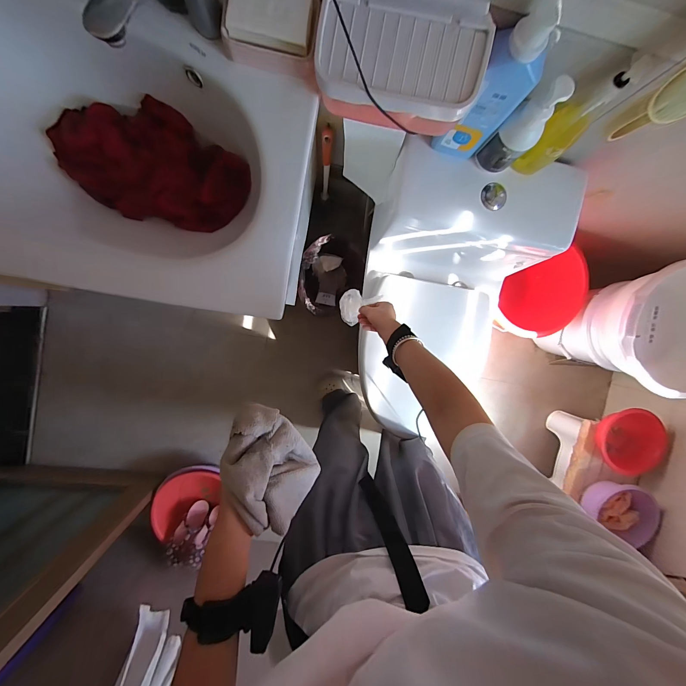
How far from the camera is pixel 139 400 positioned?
1.49m

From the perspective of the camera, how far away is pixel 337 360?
1315mm

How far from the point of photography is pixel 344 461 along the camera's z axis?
0.74 meters

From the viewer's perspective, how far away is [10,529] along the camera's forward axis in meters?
0.93

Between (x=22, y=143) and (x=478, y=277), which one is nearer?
(x=22, y=143)

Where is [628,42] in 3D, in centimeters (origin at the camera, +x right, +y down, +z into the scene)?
(39.7, -41.8, 42.6)

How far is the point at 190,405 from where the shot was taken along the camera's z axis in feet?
5.27

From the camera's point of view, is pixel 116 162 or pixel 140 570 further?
pixel 140 570

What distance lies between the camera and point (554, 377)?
4.586ft

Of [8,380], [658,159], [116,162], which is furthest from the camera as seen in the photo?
[8,380]

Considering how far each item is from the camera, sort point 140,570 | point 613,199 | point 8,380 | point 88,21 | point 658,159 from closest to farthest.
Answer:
point 88,21
point 658,159
point 613,199
point 140,570
point 8,380

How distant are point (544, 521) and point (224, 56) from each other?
65.9cm

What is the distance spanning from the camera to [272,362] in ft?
4.33

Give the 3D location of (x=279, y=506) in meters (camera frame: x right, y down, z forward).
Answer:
(-0.083, 0.212, 0.398)

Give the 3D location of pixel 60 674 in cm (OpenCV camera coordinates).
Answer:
(-81.4, 95.4, 88.2)

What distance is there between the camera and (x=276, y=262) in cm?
48.0

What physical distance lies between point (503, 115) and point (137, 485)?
155.3 cm

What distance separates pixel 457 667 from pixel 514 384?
1.40 meters

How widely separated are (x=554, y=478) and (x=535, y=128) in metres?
1.38

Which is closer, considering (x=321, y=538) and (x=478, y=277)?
(x=321, y=538)

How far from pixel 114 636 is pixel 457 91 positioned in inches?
66.76

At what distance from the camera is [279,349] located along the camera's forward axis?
1.30 metres

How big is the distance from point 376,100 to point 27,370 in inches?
62.49
